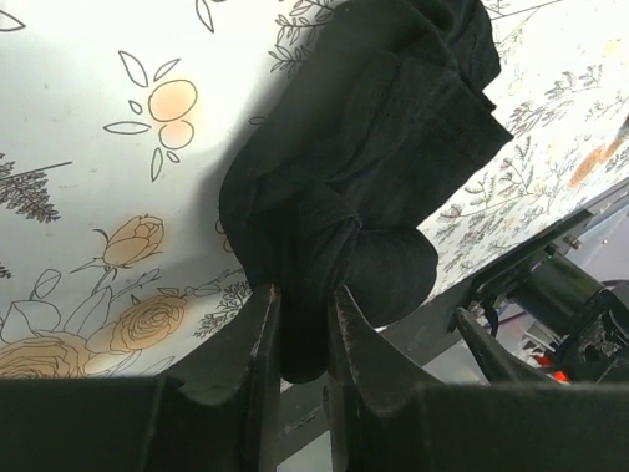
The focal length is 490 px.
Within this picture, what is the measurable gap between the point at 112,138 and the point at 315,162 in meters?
0.05

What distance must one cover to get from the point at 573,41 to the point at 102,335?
0.808 feet

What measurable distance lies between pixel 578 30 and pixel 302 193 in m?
0.18

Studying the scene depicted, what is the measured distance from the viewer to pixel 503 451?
3.1cm

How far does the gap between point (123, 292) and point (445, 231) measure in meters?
0.19

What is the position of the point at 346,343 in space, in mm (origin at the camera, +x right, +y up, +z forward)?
(6, -21, 95)

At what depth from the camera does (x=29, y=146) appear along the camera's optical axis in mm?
103

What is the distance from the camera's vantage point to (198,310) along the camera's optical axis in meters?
0.18

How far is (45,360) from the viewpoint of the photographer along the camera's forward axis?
146mm

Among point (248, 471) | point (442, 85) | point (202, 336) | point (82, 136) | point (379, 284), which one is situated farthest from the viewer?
point (202, 336)

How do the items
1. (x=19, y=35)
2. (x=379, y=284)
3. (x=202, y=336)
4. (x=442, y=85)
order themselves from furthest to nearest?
(x=202, y=336), (x=379, y=284), (x=442, y=85), (x=19, y=35)

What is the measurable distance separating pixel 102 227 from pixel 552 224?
41.4 centimetres

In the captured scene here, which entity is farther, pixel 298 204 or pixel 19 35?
pixel 298 204

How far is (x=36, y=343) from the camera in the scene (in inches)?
5.50

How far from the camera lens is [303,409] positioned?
32.6 cm

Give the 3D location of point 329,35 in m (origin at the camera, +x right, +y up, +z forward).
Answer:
(0.004, 0.053, 0.128)

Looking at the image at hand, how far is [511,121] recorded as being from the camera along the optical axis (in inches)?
9.80

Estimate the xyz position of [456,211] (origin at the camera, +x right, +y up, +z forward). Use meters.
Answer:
(0.080, 0.014, 0.277)

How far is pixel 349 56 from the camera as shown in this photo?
130 millimetres

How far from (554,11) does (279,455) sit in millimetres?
322

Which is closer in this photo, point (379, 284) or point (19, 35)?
point (19, 35)

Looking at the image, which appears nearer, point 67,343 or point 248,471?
point 248,471

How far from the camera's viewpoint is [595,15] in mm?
235
